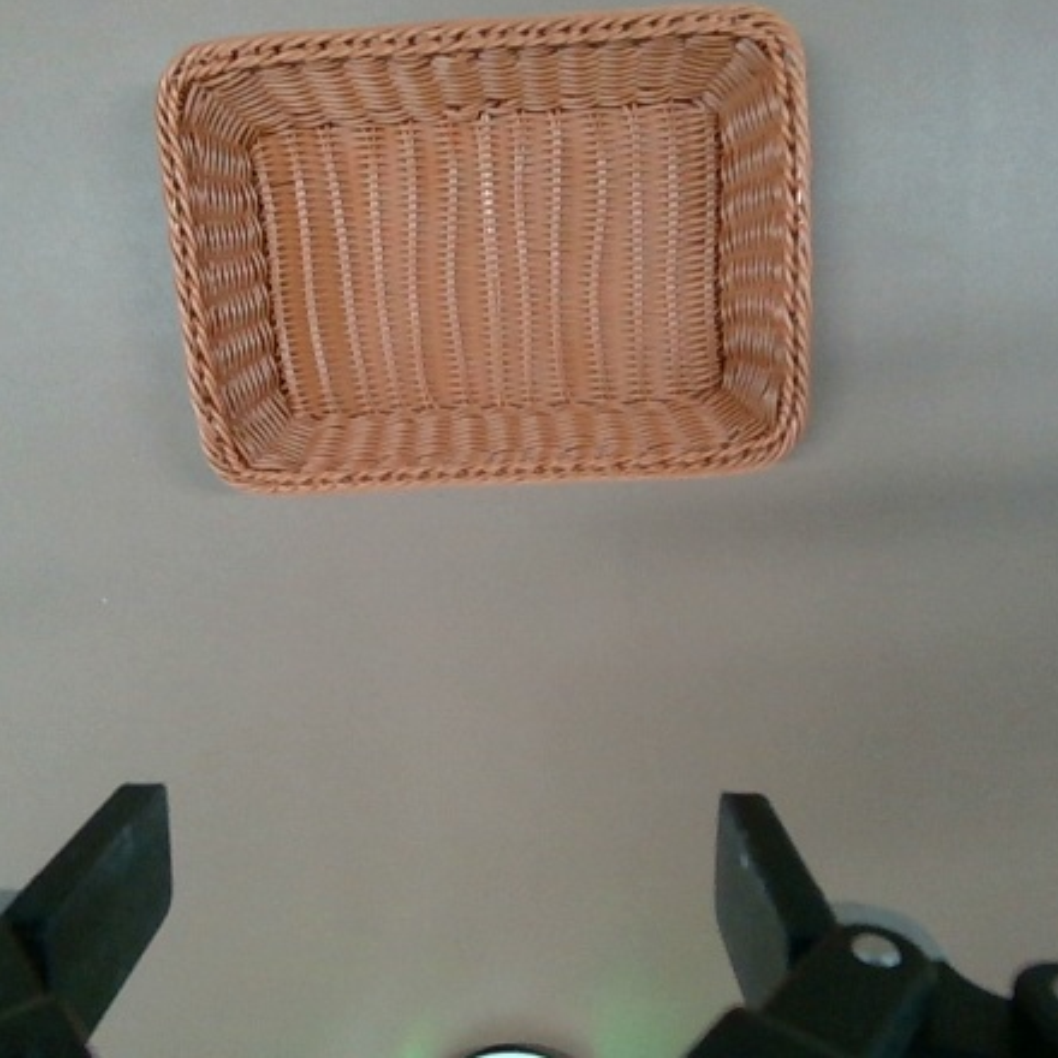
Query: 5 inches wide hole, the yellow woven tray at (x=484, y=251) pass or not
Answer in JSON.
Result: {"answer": false}
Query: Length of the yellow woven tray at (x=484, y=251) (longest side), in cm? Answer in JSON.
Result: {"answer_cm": 34}
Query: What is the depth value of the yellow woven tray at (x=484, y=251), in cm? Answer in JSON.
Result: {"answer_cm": 56}
